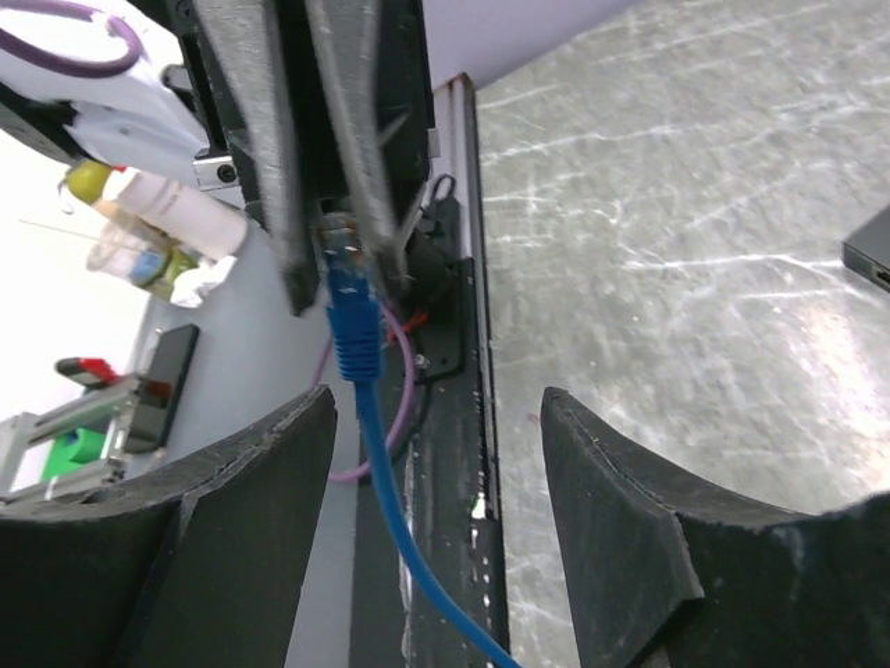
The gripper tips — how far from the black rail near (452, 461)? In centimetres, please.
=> approx. 28.6 centimeters
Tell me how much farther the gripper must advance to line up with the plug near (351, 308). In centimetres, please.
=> approx. 0.5 centimeters
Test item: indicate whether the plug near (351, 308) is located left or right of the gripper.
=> left
